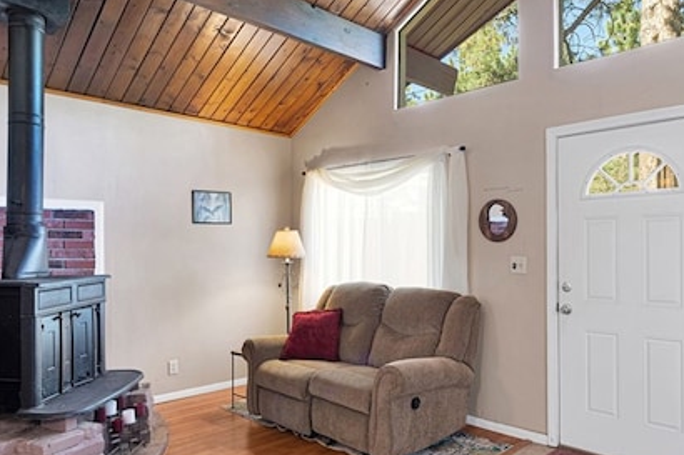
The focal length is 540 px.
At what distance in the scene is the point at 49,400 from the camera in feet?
9.81

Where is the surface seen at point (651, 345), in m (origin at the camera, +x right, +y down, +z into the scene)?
(1.69, 0.64, 2.84)

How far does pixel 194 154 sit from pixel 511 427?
3.27m

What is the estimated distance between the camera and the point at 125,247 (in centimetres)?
432

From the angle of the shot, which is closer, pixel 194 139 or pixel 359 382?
pixel 359 382

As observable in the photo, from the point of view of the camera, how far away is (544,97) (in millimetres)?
3309

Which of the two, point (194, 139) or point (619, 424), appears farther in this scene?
point (194, 139)

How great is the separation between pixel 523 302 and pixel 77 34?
132 inches

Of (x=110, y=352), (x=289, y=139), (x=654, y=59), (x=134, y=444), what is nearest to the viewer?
(x=654, y=59)

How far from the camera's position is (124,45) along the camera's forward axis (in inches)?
150

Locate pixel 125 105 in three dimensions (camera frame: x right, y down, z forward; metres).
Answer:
(-1.65, -0.94, 4.31)

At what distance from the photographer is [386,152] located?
436 centimetres

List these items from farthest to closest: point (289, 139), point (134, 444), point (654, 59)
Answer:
point (289, 139) → point (134, 444) → point (654, 59)

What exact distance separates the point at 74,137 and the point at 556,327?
3.58 meters

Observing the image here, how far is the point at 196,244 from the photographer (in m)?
4.69

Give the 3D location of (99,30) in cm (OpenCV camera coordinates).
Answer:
(-157, -128, 364)

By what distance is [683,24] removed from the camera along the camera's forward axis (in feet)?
9.15

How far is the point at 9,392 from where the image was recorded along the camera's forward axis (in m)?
2.98

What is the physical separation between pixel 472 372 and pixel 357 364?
0.80 metres

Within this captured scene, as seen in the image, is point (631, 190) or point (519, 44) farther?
point (519, 44)

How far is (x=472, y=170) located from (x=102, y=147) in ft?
9.03

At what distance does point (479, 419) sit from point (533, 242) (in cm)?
126

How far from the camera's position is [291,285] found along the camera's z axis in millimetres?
5269
